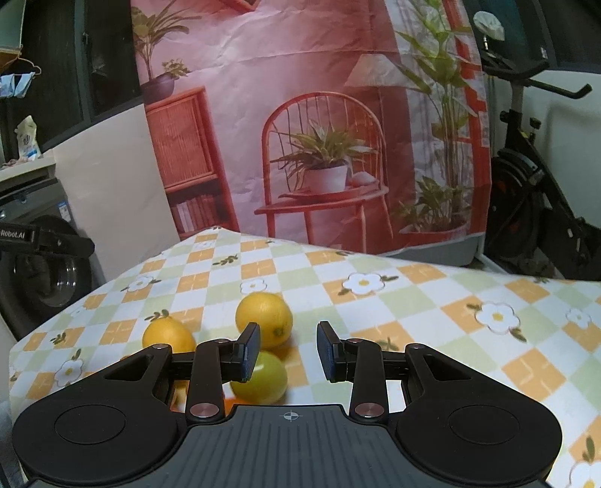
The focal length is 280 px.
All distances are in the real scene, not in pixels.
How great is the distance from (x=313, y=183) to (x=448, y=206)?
55.5cm

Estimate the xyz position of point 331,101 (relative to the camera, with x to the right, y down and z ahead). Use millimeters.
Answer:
(140, -510, 779)

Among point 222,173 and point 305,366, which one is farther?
point 222,173

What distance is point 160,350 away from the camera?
0.292 ft

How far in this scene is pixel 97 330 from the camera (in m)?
0.359

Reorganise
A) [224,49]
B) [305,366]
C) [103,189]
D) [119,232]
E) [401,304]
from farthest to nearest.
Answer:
[119,232] > [103,189] > [224,49] > [401,304] > [305,366]

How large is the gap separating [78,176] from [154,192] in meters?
0.440

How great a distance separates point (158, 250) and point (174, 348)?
1127 millimetres

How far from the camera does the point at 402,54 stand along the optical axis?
70.6cm

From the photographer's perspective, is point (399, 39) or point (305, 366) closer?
point (305, 366)

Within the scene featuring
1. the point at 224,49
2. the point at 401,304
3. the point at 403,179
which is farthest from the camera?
the point at 403,179

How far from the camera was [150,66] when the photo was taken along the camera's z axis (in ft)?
2.147

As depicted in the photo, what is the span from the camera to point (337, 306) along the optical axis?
1.089ft

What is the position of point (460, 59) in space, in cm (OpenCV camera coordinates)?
(66.3, -77.6, 70.2)

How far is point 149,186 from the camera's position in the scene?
111.9 centimetres

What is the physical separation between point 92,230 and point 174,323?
1.257 metres

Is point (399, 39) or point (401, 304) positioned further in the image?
point (399, 39)

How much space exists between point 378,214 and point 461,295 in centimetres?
70.5

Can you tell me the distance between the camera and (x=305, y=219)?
3.096 feet

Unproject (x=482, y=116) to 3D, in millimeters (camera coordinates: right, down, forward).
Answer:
(782, -585, 803)

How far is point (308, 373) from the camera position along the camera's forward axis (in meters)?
0.246

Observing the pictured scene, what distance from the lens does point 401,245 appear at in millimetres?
1019

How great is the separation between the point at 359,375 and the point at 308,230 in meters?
0.899
